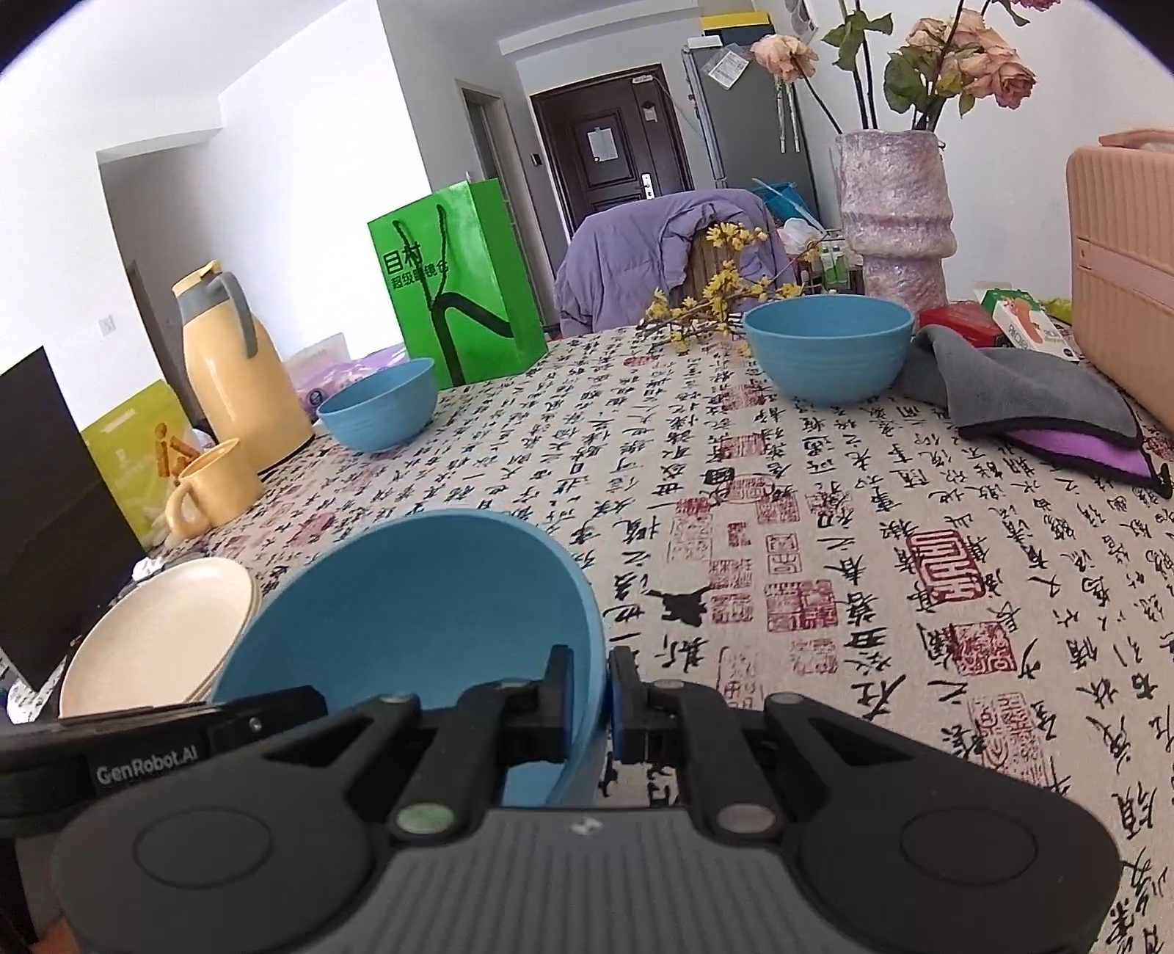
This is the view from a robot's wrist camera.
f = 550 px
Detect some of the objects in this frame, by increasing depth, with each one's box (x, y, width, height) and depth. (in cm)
- gray cloth: [894, 326, 245, 120], 29.0 cm
- white plate: [59, 558, 200, 160], 35.2 cm
- textured pink vase: [836, 131, 121, 185], 43.5 cm
- yellow mug: [166, 439, 98, 100], 54.2 cm
- green paper bag: [81, 381, 119, 169], 57.6 cm
- yellow thermos jug: [172, 261, 140, 211], 62.4 cm
- yellow flower branch: [638, 222, 165, 131], 62.4 cm
- green paper bag: [368, 180, 179, 208], 63.3 cm
- purple jacket: [555, 189, 235, 148], 120.0 cm

